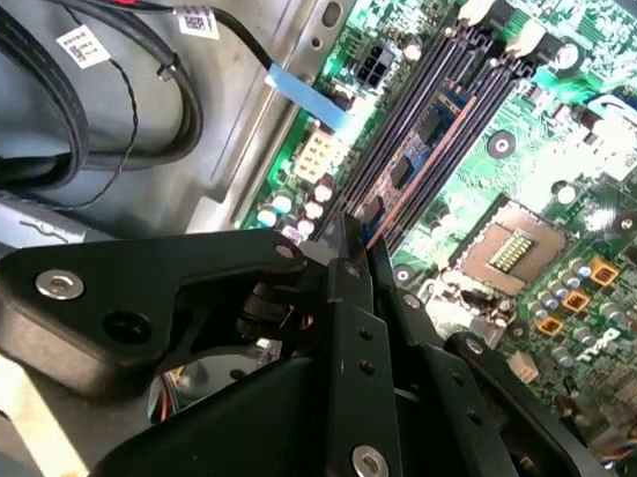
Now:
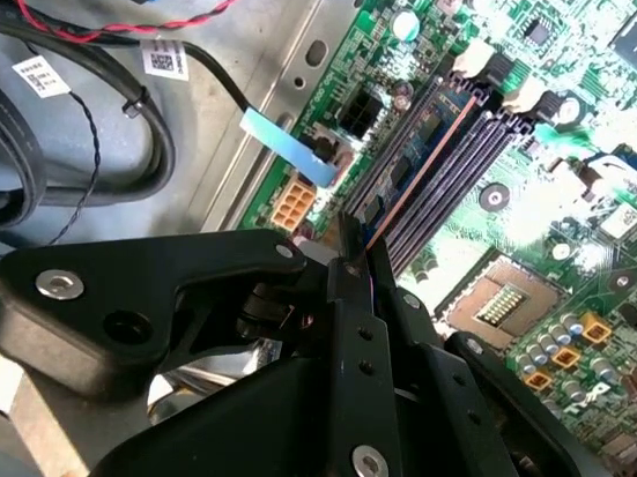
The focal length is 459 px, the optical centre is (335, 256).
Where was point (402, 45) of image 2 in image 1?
[411, 0]
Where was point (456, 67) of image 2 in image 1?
[461, 16]
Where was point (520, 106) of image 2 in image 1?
[522, 50]
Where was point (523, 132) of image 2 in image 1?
[525, 75]
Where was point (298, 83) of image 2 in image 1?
[316, 44]
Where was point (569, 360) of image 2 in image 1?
[579, 304]
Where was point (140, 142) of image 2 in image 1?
[173, 104]
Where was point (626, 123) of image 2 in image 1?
[622, 65]
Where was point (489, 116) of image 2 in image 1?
[493, 63]
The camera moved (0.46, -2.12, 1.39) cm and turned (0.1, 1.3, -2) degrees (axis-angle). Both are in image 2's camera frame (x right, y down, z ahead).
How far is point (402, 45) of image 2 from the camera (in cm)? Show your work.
In image 1: (411, 0)
Lens distortion: small
With the camera's turn undone = (411, 0) rotated by (-0.1, -1.3, 2) degrees = (409, 5)
Shift in y = 5 − 45 = -40 px
Pixels from centre = 5 − 256 = -251 px
Depth = (focal length × move down − pixels from centre × move ahead) / shift = (459 × (-2.12) − (-251) × 1.39) / (-40) = (-973.08 − (-348.89)) / (-40) = -624.19 / (-40) = 15.6 cm
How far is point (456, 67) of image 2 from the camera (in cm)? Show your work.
In image 1: (461, 16)
Lens distortion: small
With the camera's turn undone = (461, 16) rotated by (-0.1, -1.3, 2) degrees = (458, 23)
Shift in y = 23 − 67 = -44 px
Pixels from centre = 23 − 256 = -233 px
Depth = (focal length × move down − pixels from centre × move ahead) / shift = (459 × (-2.12) − (-233) × 1.39) / (-44) = (-973.08 − (-323.87)) / (-44) = -649.21 / (-44) = 14.8 cm
